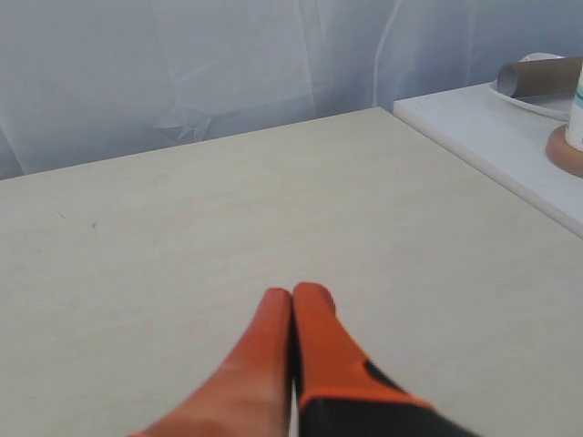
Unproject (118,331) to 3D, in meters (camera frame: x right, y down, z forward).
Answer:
(-0.139, 0.109, 0.369)

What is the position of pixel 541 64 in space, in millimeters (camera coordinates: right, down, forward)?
(372, -199, 670)

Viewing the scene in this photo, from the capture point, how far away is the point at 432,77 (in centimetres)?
81.3

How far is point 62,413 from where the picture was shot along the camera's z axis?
31.0 cm

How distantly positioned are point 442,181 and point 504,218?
0.089 m

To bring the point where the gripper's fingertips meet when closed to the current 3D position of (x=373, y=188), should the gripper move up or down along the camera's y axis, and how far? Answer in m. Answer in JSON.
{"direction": "up", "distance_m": 0.045}

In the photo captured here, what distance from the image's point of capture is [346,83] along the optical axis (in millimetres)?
770

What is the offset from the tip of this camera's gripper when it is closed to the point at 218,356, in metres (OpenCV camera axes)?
(-0.056, 0.085, 0.220)

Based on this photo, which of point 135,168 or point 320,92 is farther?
point 320,92

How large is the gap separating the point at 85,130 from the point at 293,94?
33.1 centimetres

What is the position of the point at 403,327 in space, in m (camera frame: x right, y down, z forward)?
(0.089, 0.101, 0.353)

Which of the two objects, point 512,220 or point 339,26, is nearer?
point 512,220

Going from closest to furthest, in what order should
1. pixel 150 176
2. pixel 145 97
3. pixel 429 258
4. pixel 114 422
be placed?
1. pixel 114 422
2. pixel 429 258
3. pixel 150 176
4. pixel 145 97

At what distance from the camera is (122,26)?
24.71 inches

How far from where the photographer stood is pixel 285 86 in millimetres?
740

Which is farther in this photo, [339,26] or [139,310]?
[339,26]

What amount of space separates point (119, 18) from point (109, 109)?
132mm

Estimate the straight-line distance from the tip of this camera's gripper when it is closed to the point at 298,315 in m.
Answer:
0.024

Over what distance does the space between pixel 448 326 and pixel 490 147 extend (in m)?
0.309

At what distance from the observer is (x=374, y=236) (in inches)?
17.74

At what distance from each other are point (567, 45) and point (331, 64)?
0.479 metres

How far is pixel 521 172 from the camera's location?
521 millimetres

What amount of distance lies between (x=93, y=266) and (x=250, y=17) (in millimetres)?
426

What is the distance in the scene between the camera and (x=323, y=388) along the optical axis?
0.071 metres

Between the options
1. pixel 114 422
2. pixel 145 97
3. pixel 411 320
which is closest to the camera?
pixel 114 422

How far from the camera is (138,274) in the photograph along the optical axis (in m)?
0.427

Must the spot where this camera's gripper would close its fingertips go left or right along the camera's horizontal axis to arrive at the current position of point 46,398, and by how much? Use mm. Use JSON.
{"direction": "left", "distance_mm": 174}
